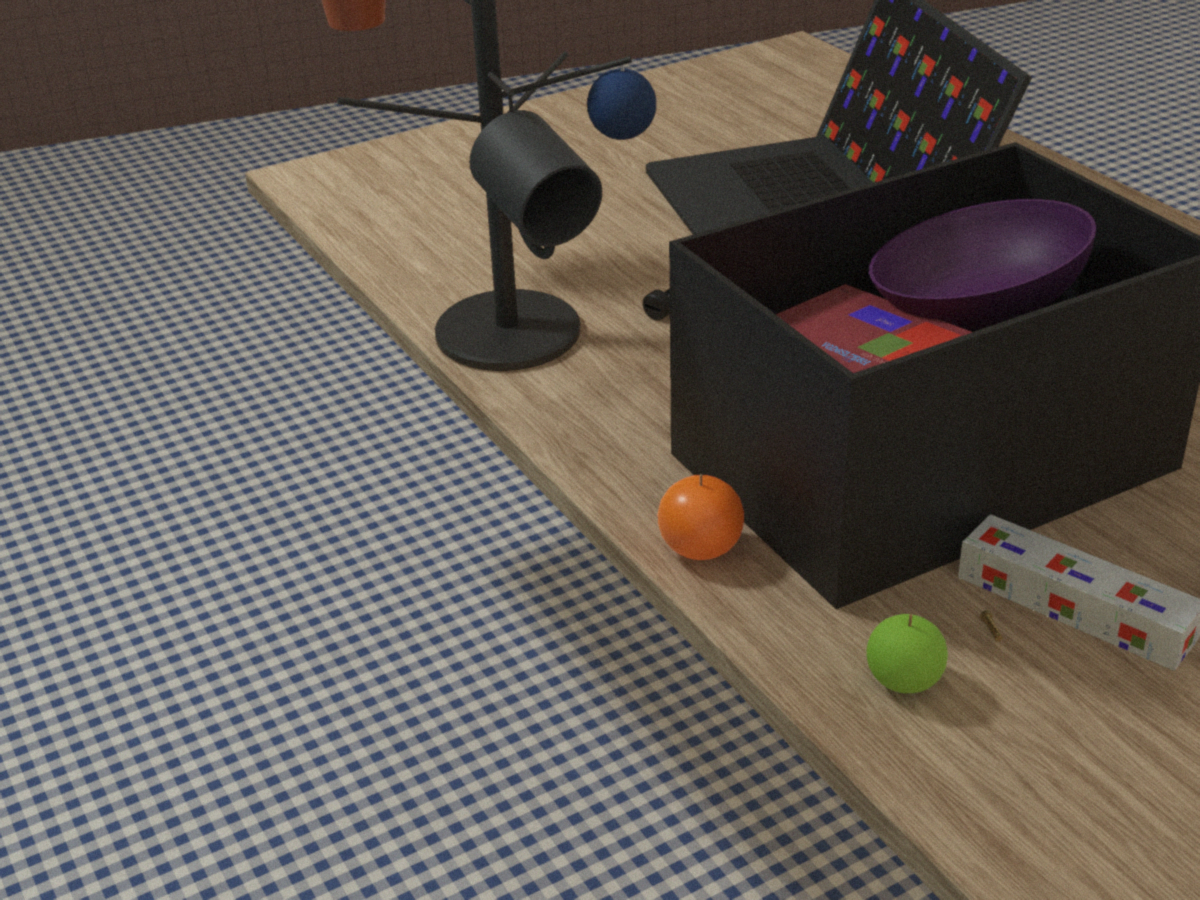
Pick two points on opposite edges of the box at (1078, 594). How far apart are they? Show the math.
Physical size ≈ 5.8 cm
Edge pixels: (1066, 623), (1094, 557)
Size in the image = √((1094 - 1066)² + (623 - 557)²) = 72 px
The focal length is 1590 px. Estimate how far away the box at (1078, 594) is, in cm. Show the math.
Distance from the camera = focal length · physical size / size in the image = 1590 · 5.8 / 72 = 128.1 cm
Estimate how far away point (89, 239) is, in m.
3.66
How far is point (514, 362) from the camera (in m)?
1.60
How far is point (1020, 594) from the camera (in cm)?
128.4
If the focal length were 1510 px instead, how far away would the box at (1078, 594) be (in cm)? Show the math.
Distance from the camera = focal length · physical size / size in the image = 1510 · 5.8 / 72 = 121.6 cm
